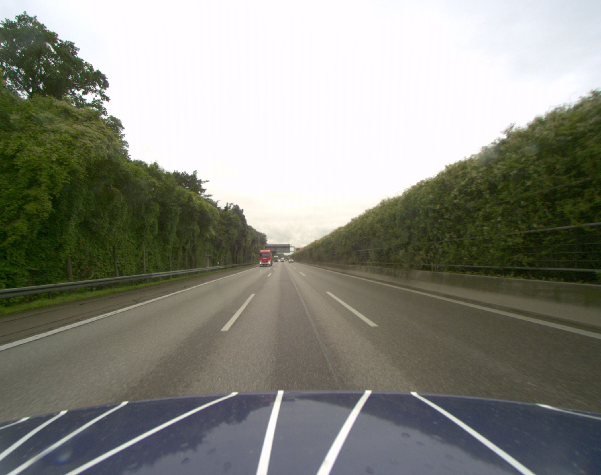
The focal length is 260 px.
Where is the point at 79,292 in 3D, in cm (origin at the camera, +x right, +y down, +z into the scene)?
(-1143, 281, 1233)

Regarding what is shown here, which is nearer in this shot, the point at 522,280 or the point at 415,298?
the point at 522,280

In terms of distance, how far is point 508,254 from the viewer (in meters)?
8.13

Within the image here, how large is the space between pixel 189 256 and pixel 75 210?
18035 mm

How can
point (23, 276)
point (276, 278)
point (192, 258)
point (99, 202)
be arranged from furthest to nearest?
1. point (192, 258)
2. point (276, 278)
3. point (99, 202)
4. point (23, 276)

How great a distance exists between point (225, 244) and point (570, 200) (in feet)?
138

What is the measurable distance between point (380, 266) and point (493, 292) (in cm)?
1065

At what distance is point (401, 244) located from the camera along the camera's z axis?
14.2 meters

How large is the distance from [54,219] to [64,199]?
3.44ft

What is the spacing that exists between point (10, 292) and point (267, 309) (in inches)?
439

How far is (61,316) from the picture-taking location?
7636 millimetres

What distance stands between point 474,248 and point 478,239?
0.49 m

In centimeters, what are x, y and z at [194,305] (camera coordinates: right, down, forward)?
(-399, 257, 925)

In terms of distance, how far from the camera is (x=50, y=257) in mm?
11429

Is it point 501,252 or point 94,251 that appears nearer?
point 501,252

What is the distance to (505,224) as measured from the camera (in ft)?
27.1

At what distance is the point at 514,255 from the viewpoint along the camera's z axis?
26.8ft

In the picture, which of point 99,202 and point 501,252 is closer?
point 501,252

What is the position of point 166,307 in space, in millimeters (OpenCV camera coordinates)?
(-4979, 2604, 9033)

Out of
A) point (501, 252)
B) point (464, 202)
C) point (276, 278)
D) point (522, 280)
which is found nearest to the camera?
point (522, 280)

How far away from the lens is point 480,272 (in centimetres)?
963

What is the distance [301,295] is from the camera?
11460 mm

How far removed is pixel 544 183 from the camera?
6.90 m
